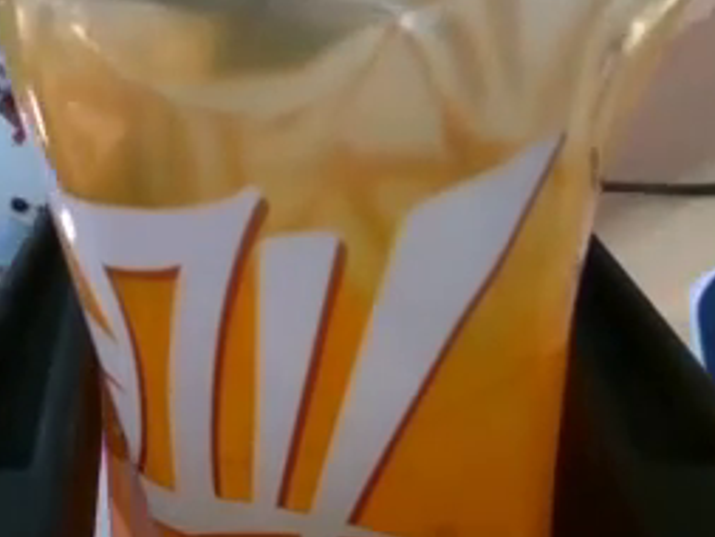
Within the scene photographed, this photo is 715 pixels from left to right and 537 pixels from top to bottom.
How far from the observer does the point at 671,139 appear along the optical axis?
0.482 metres

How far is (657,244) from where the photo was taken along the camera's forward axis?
431 millimetres

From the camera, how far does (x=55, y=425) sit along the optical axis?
0.262ft

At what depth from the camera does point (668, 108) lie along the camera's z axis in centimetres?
50.0

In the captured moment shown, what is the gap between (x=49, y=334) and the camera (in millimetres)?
89

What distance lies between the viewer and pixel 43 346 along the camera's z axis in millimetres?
88

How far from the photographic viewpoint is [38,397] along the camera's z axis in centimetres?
8.3

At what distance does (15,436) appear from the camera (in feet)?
0.263

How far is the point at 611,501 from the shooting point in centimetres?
8.3
